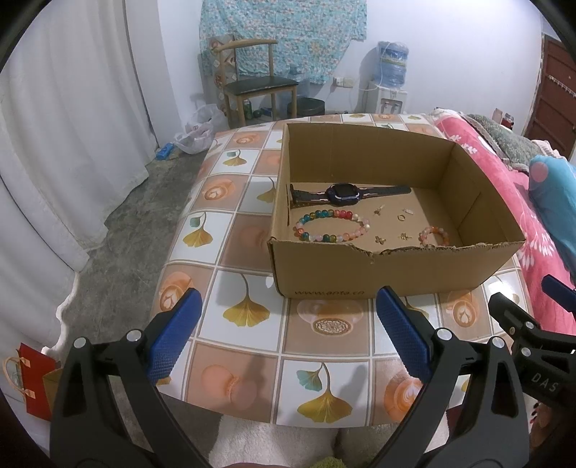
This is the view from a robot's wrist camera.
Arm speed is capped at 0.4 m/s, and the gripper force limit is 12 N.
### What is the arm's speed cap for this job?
The arm's speed is capped at 0.4 m/s.

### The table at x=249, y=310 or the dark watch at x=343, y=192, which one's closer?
The table.

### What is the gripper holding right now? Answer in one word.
Nothing

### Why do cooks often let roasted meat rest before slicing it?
Resting helps the meat keep more of its juices when it is cut.

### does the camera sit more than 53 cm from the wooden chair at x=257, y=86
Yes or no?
Yes.

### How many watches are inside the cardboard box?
There is one watch in the box.

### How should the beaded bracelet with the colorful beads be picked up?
Grip it gently and lift it slowly so that its string doesn't snap or snag.

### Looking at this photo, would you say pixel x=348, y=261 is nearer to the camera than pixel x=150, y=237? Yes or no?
Yes.

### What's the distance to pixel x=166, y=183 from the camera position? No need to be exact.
115 cm.

